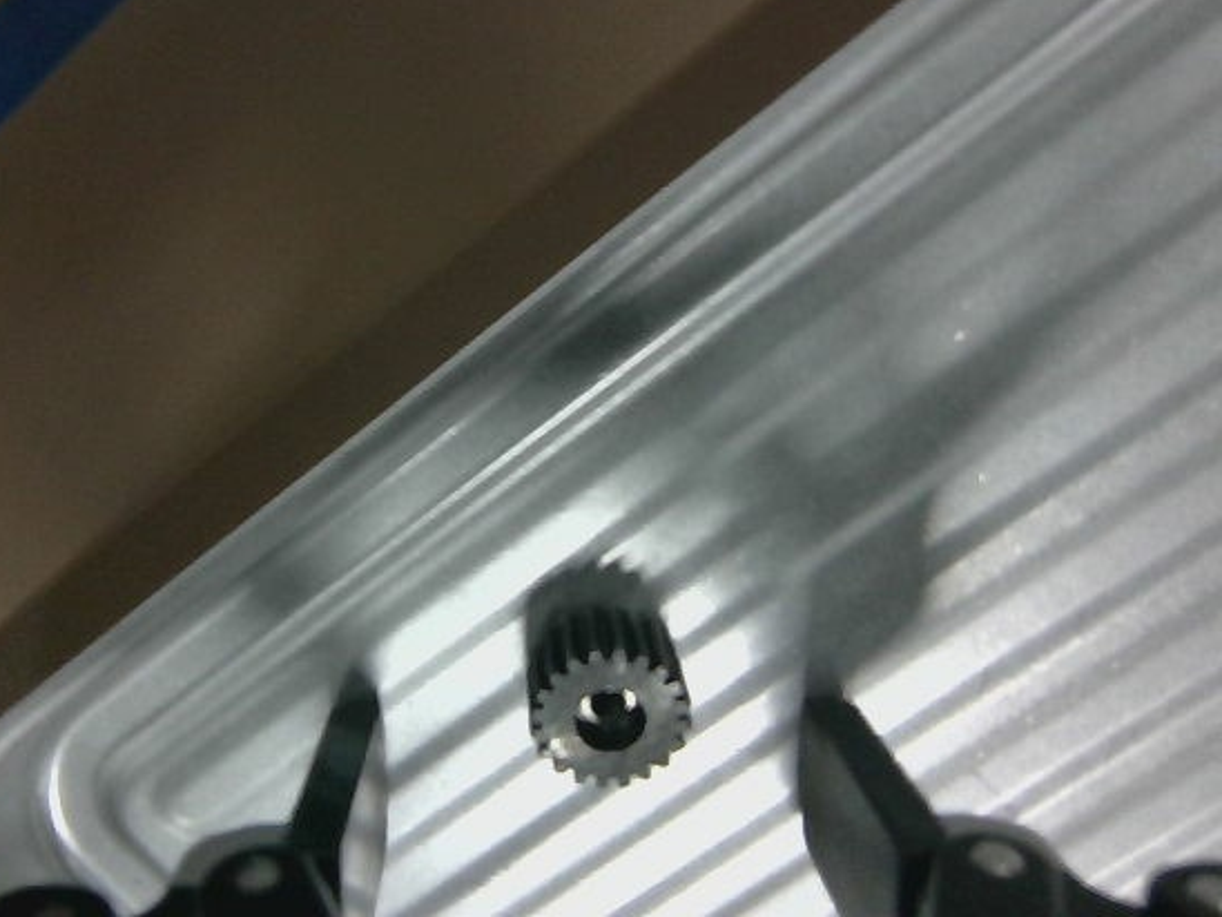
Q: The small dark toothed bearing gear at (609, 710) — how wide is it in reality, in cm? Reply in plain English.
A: Approximately 2.0 centimeters.
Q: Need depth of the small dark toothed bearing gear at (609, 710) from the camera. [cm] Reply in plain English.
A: Around 14.1 centimeters.
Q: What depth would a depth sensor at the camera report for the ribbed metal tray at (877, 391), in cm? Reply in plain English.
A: Estimated at 13.8 centimeters.
